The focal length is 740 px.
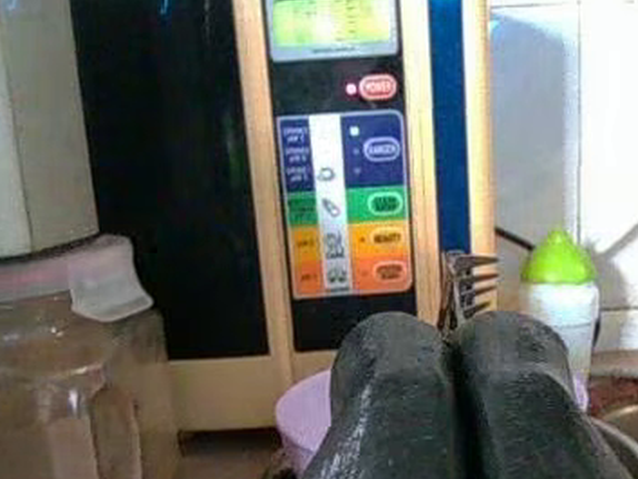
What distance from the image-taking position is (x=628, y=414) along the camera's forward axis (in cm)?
47.9

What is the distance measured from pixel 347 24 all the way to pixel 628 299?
333 millimetres

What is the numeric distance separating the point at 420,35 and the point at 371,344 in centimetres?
33.8

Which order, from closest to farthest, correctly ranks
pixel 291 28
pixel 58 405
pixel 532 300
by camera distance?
1. pixel 58 405
2. pixel 291 28
3. pixel 532 300

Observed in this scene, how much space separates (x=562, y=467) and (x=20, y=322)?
0.880 feet

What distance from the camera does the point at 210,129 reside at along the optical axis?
1.345 feet

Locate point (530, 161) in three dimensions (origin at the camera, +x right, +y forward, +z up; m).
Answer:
(0.165, 0.566, 0.061)

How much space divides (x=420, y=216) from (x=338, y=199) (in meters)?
0.046

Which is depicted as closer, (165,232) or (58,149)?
(58,149)

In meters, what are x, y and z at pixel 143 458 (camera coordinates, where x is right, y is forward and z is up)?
(-0.080, 0.334, -0.101)

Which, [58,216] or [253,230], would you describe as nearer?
[58,216]

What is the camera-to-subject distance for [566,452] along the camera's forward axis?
0.062 m

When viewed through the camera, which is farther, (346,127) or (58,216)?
(346,127)

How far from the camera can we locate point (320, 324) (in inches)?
16.48

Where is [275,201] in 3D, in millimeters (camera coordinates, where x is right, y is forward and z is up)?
(-24, 412, 20)

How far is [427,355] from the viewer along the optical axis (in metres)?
0.081

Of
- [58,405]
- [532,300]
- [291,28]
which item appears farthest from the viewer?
[532,300]

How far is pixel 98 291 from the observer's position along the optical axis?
31.1 cm

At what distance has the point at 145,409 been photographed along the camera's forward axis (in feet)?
1.117

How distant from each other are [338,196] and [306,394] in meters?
0.113

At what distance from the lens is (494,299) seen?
424 mm

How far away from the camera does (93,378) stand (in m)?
0.297

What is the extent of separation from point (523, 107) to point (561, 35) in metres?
0.060
